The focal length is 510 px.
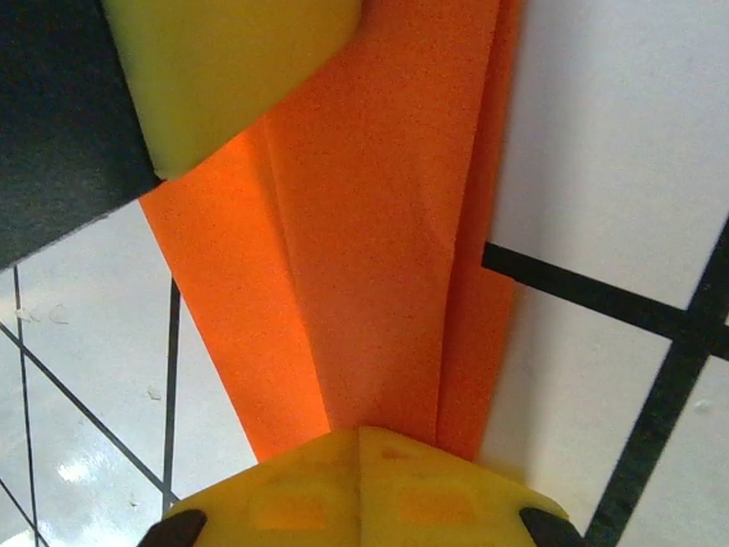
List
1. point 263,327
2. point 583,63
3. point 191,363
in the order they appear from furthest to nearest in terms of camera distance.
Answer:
point 191,363, point 263,327, point 583,63

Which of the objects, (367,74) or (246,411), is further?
(246,411)

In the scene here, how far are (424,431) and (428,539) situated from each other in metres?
0.026

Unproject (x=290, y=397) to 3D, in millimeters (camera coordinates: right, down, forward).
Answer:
(-15, 25, 103)

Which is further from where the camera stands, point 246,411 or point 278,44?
point 246,411

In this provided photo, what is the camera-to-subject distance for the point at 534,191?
0.221 ft

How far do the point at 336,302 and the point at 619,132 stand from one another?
1.92 inches

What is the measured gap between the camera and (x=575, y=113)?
0.205 ft

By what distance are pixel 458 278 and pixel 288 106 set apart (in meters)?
0.038

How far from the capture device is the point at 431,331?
0.078 m

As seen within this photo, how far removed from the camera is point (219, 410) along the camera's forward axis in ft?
0.398

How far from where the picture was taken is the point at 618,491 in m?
0.069

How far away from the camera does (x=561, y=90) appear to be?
2.48 inches

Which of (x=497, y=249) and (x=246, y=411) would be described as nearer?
(x=497, y=249)

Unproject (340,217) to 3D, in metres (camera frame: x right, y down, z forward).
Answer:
(-0.004, -0.009, 0.082)

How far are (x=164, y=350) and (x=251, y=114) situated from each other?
8.9 centimetres

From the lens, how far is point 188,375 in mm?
126

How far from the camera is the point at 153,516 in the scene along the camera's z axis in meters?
0.154

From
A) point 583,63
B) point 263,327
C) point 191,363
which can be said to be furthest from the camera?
point 191,363

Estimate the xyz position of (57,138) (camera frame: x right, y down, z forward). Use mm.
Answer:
(-32, -14, 51)

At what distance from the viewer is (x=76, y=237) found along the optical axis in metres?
0.148

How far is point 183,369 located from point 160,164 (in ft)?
0.274

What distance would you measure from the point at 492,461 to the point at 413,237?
0.037 metres
